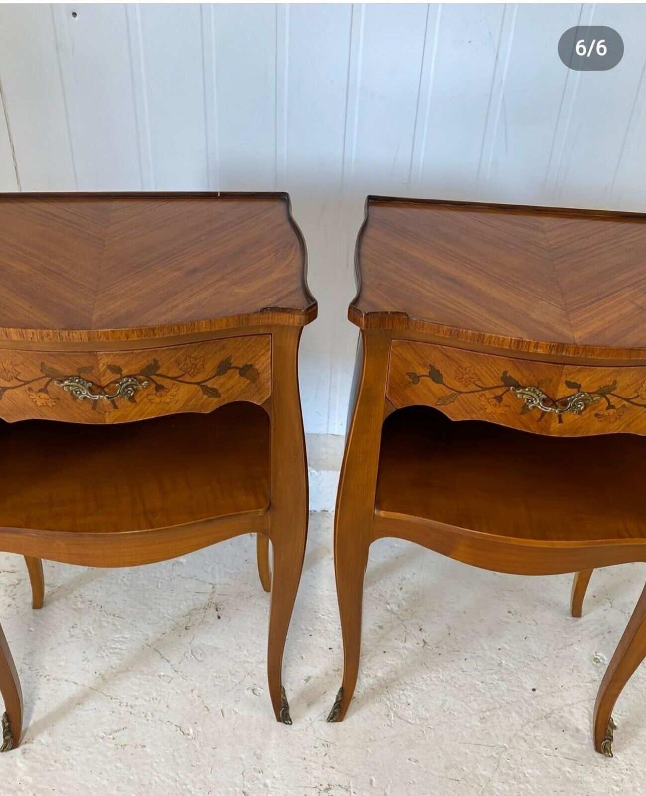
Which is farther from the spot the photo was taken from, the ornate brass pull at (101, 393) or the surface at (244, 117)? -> The surface at (244, 117).
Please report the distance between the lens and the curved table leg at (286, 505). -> Approximately 140.0 cm.
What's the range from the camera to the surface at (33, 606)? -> Approximately 175.7 cm.
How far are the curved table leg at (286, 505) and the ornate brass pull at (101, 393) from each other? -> Approximately 30.0 cm.
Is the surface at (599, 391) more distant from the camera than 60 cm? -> Yep.
